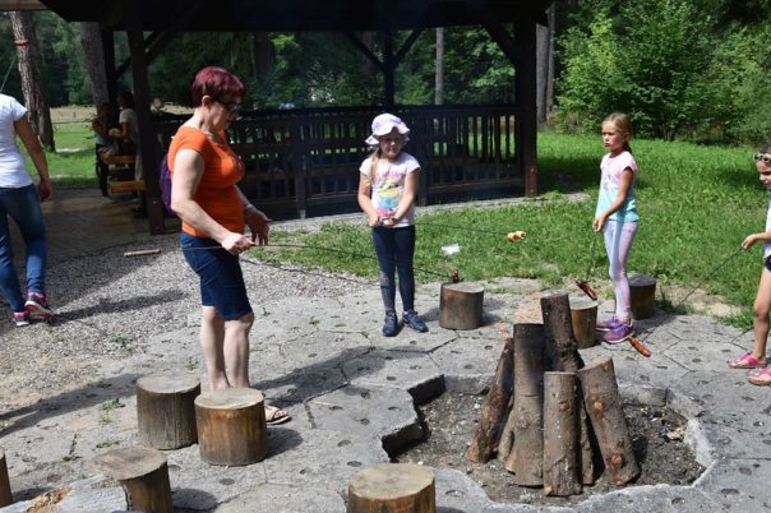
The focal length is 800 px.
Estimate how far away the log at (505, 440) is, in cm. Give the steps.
Edge pixels: (511, 409), (507, 470)
Real size ≈ 32.6 cm
Size in the image = √((511 − 507)² + (470 − 409)²) = 61 px
Distance = focal length × real size ÷ size in the image = 800 × 32.6 ÷ 61 = 427.5 cm
